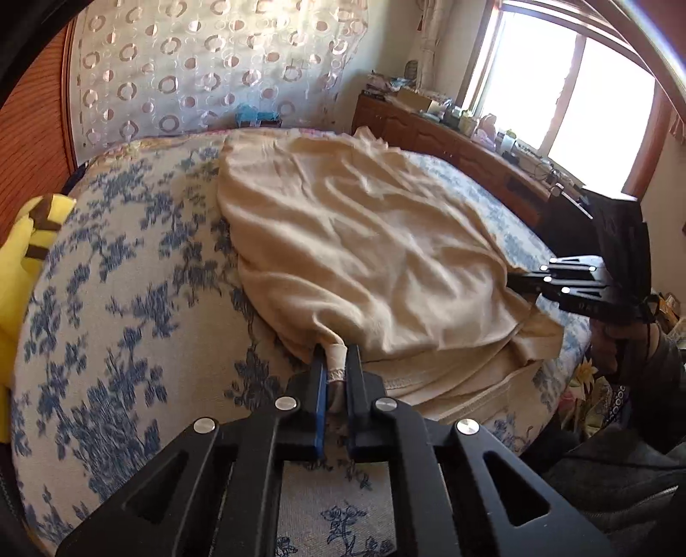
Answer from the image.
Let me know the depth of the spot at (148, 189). 0.7 ft
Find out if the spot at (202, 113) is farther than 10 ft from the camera no
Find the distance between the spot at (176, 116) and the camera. 4.4 ft
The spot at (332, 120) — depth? 6.3 ft
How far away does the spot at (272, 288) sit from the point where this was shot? 0.5 ft
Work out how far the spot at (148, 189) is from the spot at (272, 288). 0.7 ft
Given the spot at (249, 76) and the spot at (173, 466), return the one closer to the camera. the spot at (173, 466)
